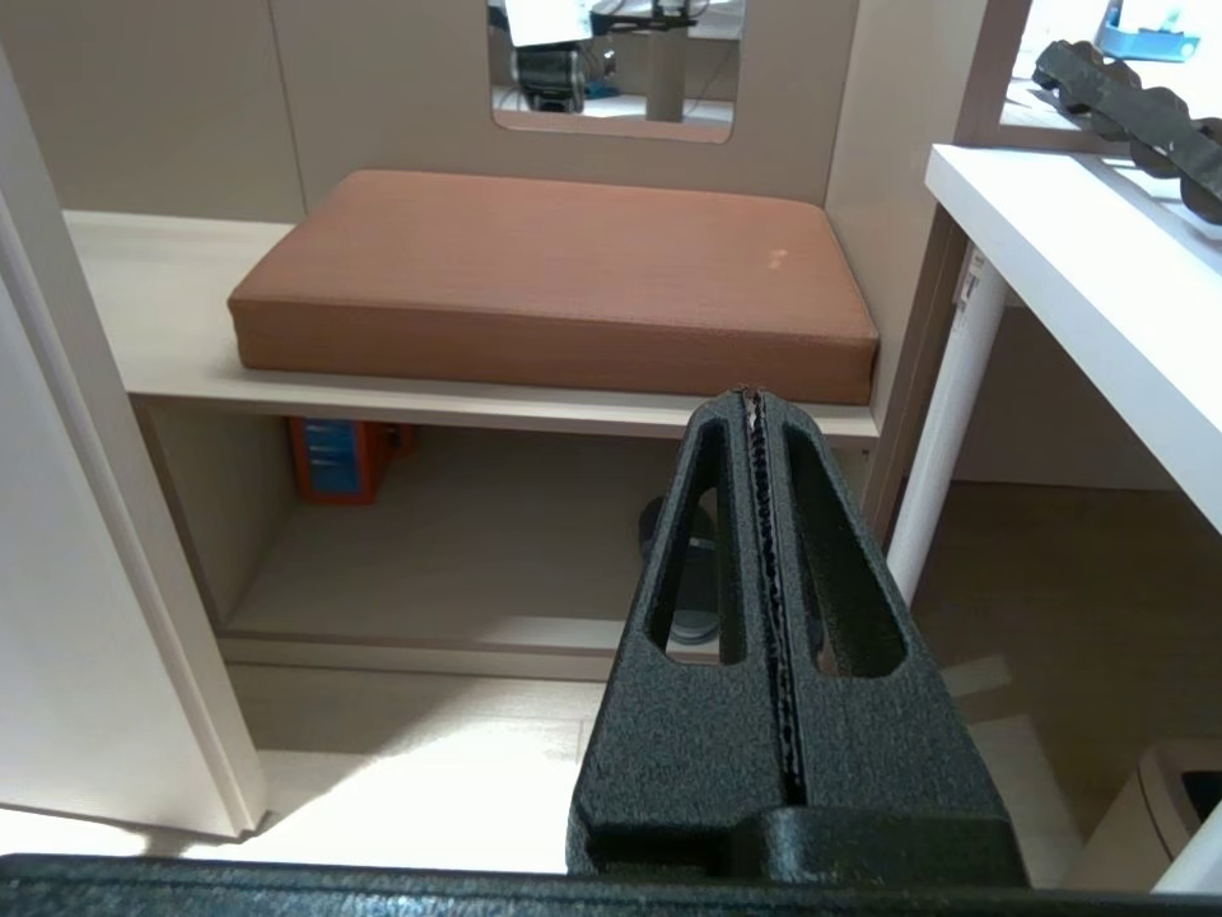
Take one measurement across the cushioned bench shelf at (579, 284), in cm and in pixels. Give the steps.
Physical size ≈ 65.6 cm
Edges: (256, 265), (863, 302)
Size in pixels = √((863 - 256)² + (302 - 265)²) = 608 px
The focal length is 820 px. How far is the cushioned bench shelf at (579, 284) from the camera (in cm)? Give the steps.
Depth = focal length · physical size / size in pixels = 820 · 65.6 / 608 = 88.5 cm
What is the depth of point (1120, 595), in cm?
127.3
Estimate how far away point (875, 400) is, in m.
0.872
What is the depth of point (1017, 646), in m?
1.175
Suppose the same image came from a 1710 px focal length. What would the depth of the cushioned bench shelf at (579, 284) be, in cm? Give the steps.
Depth = focal length · physical size / size in pixels = 1710 · 65.6 / 608 = 184.5 cm
